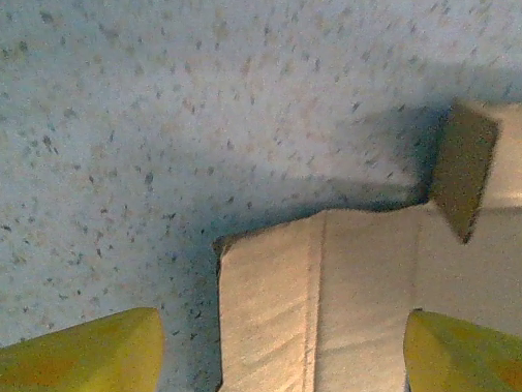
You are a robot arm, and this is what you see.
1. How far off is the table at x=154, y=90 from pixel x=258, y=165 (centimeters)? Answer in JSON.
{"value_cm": 5.0}
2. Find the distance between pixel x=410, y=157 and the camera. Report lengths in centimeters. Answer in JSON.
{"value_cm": 18.5}
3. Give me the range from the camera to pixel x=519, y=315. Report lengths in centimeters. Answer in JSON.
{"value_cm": 21.5}
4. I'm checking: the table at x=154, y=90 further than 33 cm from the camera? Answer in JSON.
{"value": false}
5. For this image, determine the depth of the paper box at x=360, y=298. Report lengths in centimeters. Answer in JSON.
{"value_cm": 18.6}
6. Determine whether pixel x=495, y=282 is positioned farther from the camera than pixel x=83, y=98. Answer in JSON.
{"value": true}
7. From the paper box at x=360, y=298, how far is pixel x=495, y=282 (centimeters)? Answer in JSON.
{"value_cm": 8.1}
